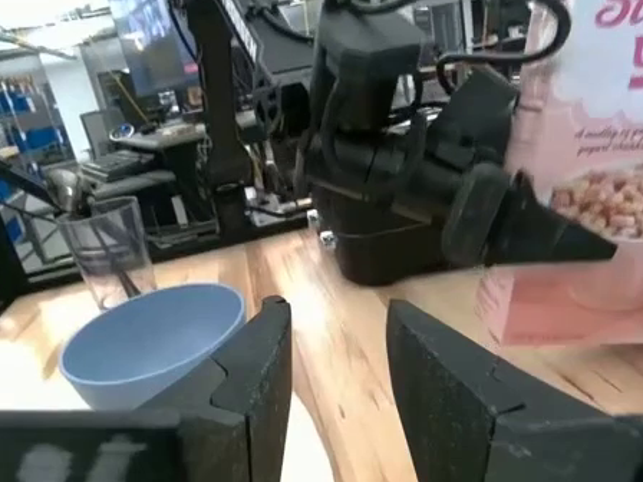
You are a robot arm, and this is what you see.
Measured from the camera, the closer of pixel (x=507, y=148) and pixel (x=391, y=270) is pixel (x=507, y=148).
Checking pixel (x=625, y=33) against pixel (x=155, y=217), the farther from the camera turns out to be pixel (x=155, y=217).
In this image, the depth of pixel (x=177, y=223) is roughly 33.1 in.
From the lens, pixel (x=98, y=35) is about 155.0 in away.
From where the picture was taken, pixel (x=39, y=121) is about 146.6 in away.
